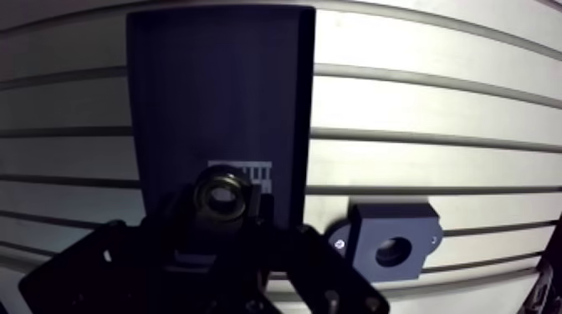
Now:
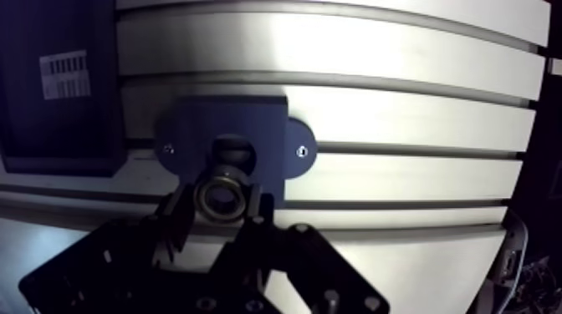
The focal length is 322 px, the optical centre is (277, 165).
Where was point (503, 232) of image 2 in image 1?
[537, 274]
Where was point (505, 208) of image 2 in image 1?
[539, 257]
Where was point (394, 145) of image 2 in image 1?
[482, 227]
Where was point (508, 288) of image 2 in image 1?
[537, 311]
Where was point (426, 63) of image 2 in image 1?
[512, 173]
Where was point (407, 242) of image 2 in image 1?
[479, 288]
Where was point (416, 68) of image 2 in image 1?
[506, 178]
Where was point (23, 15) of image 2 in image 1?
[185, 112]
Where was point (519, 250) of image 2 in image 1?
[546, 284]
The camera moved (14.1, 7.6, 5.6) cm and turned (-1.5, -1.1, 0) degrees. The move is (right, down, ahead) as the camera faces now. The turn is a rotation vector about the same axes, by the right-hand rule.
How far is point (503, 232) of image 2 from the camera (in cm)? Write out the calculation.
Match in image 1: (537, 274)
Lens distortion: too large to triangulate
Estimated depth ≈ 25.8 cm
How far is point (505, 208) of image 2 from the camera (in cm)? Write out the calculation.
Match in image 1: (539, 257)
Lens distortion: too large to triangulate
Estimated depth ≈ 26.0 cm
